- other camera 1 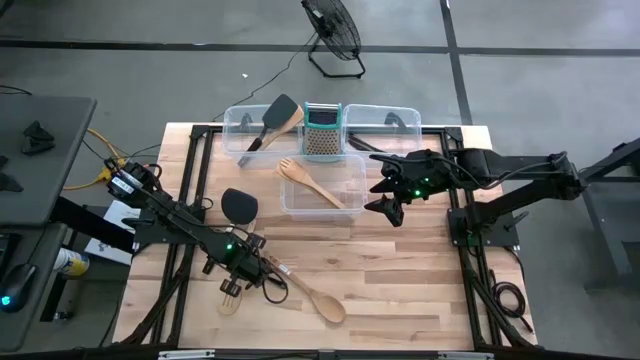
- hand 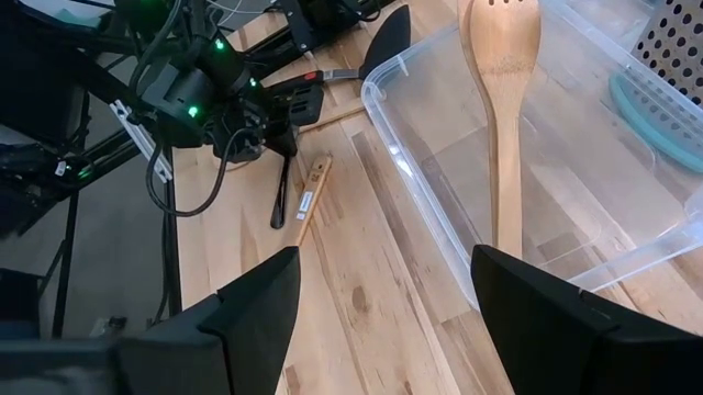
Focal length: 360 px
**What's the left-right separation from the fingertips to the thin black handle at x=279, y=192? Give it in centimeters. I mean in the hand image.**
left: 12.6

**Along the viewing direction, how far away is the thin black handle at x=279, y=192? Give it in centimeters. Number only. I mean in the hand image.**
51.7

